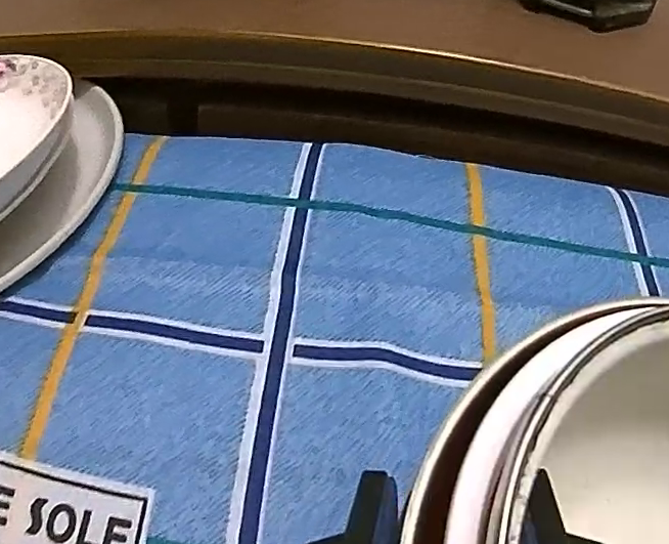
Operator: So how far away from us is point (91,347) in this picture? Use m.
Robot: Close to 0.221 meters.
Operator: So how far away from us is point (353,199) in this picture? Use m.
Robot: Close to 0.281 meters.
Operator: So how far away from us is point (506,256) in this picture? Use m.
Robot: Close to 0.263 meters.
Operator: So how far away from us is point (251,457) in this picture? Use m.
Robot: Close to 0.195 meters.
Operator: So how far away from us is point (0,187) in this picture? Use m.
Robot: Close to 0.212 meters.
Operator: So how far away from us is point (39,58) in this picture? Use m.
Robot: Close to 0.290 meters.
